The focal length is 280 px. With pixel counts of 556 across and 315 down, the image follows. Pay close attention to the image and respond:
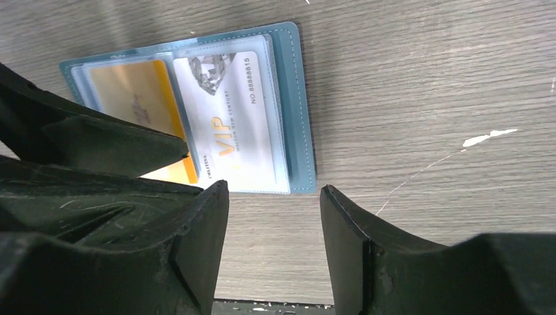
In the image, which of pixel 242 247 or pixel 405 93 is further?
pixel 242 247

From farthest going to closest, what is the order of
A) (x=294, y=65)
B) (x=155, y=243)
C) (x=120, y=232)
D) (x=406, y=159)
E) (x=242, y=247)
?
(x=242, y=247)
(x=406, y=159)
(x=294, y=65)
(x=120, y=232)
(x=155, y=243)

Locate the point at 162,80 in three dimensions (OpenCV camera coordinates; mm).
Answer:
(-71, -48, 171)

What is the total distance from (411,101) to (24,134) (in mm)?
203

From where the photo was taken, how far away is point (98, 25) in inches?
6.88

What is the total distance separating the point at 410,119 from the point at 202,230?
0.433 ft

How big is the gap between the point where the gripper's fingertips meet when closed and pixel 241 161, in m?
0.043

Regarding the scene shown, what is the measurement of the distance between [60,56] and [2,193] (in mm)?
132

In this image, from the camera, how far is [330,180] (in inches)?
7.62

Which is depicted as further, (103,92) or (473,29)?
(103,92)

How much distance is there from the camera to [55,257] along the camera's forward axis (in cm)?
3.8

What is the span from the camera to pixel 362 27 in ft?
0.487

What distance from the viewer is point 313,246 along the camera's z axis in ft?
0.733

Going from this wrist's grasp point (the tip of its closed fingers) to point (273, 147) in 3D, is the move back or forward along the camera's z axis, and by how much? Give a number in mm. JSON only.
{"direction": "forward", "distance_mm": 23}

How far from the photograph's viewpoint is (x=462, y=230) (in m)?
0.192

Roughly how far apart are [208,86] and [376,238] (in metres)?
0.129

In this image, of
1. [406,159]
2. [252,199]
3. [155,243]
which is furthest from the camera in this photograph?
[252,199]

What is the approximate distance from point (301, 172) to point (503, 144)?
0.119 metres

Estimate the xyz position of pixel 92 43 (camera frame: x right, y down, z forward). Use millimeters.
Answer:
(-120, -74, 181)

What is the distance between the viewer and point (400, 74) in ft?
0.510

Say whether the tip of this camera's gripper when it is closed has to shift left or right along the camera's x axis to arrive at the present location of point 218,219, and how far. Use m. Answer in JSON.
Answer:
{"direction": "left", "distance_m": 0.023}

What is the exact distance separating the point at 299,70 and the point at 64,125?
126mm

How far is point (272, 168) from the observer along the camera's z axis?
180 mm

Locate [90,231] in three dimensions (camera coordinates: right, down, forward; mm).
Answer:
(-83, 32, 123)

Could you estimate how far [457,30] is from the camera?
0.464 ft

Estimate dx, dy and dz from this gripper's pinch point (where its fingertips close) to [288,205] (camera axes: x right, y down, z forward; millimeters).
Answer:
(10, 18, 60)
